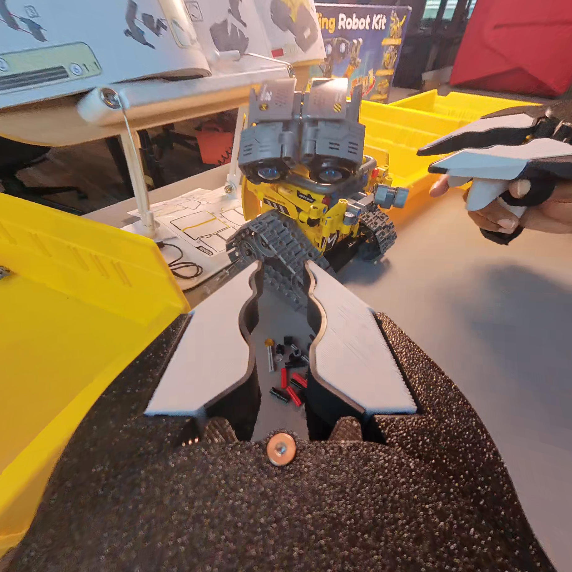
What depth would a depth sensor at the camera report for the grey table at (475,331)? Use a full sentence. Answer: Looking through the camera, the grey table at (475,331) is about 23.8 cm away.
In terms of distance from the camera, does the kit box at (362,45) exceed the spot at (110,182)? Reply YES or NO. Answer: NO
What is the depth value of the spot at (136,103)? Use a full sentence. Answer: Relative to the camera, the spot at (136,103) sits at a depth of 17.3 cm.
how far is it the grey table at (475,331) to the kit box at (362,45)
Use a full sentence. Answer: Measured point to point, the grey table at (475,331) and the kit box at (362,45) are 57.1 cm apart.
